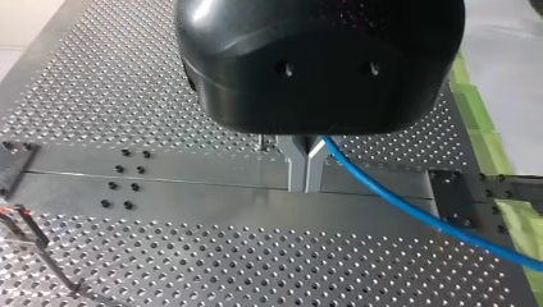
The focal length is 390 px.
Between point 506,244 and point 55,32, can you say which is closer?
point 506,244

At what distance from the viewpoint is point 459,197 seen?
548 mm

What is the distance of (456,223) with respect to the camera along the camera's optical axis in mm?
520

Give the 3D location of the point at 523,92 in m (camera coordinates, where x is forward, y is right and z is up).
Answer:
(0.718, 0.455, 0.134)

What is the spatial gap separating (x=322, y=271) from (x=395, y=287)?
0.288ft

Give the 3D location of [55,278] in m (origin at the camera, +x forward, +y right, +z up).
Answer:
(0.451, -0.254, -0.130)

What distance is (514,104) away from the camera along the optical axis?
69.4cm

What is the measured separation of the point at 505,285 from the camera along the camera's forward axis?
470mm

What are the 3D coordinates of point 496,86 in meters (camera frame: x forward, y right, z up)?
(0.725, 0.409, 0.148)

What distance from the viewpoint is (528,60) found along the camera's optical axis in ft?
2.578

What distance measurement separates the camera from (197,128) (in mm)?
616

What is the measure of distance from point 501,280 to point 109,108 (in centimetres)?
61.4

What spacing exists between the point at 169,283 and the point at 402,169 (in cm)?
36.3

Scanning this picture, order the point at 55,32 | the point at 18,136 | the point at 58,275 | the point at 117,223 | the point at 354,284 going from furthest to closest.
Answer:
the point at 55,32, the point at 18,136, the point at 117,223, the point at 354,284, the point at 58,275

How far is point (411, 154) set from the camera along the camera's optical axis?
60.3cm

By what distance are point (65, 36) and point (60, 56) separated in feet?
0.222

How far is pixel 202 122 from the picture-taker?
62.7 centimetres

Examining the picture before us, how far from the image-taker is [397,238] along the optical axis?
506 mm

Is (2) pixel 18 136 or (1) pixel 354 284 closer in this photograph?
(1) pixel 354 284

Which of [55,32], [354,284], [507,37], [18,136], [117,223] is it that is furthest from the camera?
[507,37]

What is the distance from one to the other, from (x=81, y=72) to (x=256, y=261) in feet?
1.565

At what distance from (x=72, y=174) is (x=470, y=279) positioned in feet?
1.774

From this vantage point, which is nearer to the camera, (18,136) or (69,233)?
(69,233)
